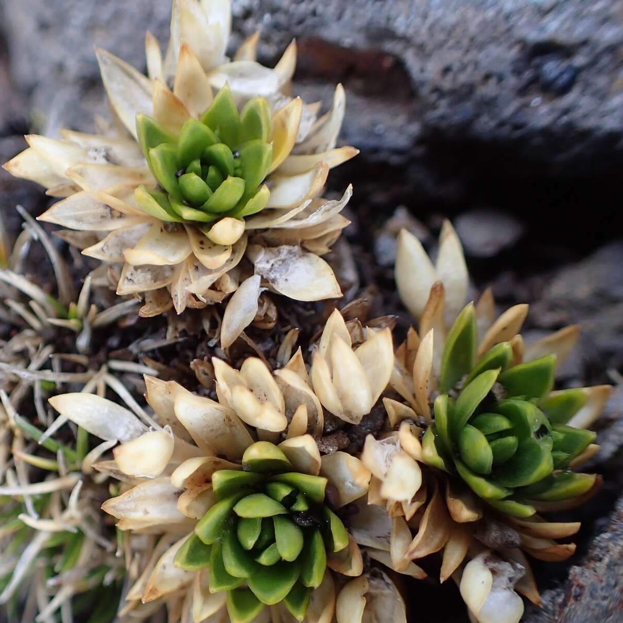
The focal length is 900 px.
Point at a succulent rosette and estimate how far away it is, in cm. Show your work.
Position in the image: (487, 435)
Endpoints: (448, 225), (518, 620)
Apparent size = sqrt((518 - 448)**2 + (620 - 225)**2) = 401 px
Physical size ~ 2.9 cm
Distance = focal length * physical size / apparent size = 900 * 2.9 / 401 = 6.5 cm
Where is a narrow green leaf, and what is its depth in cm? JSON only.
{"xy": [459, 349], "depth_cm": 6.7}
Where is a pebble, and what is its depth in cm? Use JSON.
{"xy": [488, 231], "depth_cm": 8.4}
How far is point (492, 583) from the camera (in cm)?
6.3
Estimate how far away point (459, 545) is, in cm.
6.4
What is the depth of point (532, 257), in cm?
8.6
